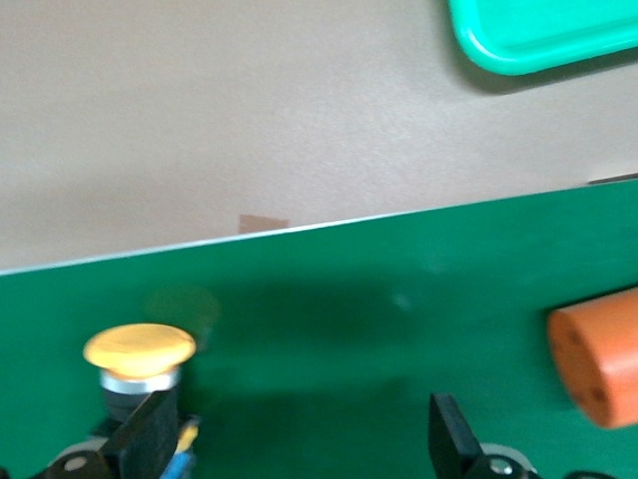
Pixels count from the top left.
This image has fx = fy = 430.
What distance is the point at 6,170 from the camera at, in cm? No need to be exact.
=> 27
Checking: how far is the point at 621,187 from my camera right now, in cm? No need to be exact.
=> 17
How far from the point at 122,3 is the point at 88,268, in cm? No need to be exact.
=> 17
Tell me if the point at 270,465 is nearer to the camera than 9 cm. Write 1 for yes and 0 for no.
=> 0
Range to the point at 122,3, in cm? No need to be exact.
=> 26
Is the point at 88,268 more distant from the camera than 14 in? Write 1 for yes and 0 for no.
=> 0
